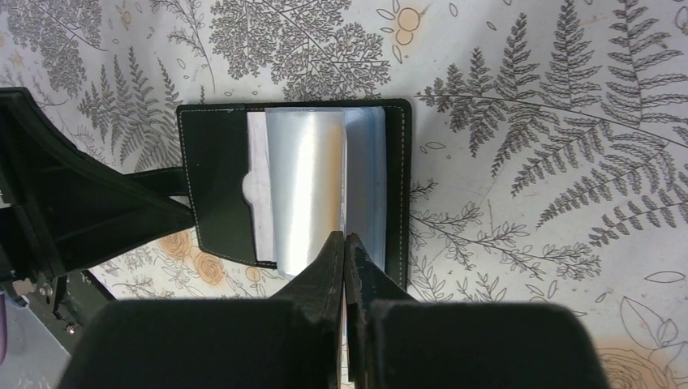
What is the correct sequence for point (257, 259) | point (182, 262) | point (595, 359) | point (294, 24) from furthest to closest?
point (182, 262) > point (257, 259) > point (294, 24) > point (595, 359)

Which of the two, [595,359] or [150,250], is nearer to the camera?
[595,359]

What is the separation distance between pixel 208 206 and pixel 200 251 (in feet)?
0.146

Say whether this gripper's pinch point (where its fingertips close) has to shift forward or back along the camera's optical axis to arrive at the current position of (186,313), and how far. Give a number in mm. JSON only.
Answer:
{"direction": "back", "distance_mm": 116}

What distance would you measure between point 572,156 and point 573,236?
0.035m

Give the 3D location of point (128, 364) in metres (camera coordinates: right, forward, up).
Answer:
(-0.019, 0.030, -0.014)

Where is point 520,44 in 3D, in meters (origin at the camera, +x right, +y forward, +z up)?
(0.073, 0.147, 0.065)

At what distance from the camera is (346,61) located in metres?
0.181

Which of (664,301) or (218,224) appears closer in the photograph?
(664,301)

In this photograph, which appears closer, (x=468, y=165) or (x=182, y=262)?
(x=468, y=165)

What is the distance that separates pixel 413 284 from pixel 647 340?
4.09 inches

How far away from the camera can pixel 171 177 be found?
0.240 meters

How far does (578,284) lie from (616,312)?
1.9 centimetres

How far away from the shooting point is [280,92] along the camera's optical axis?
0.202 meters

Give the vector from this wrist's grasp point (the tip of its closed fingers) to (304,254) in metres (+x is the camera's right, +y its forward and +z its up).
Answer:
(-0.022, 0.038, -0.011)

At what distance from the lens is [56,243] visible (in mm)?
190

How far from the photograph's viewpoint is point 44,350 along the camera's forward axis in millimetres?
422

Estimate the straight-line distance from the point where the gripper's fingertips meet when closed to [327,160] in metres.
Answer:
0.042

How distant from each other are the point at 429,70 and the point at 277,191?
0.318 ft

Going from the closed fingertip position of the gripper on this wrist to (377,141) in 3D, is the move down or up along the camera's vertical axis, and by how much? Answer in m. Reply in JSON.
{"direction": "up", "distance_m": 0.046}

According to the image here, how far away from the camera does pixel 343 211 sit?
166 millimetres

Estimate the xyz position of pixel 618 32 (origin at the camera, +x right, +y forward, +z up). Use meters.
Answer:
(0.103, 0.132, 0.064)

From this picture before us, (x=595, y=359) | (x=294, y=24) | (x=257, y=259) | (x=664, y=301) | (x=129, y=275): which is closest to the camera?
(x=595, y=359)

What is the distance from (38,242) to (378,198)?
18.2 cm

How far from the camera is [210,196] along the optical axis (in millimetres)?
235

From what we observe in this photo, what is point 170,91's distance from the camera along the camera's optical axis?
239 mm

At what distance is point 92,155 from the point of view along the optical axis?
294mm
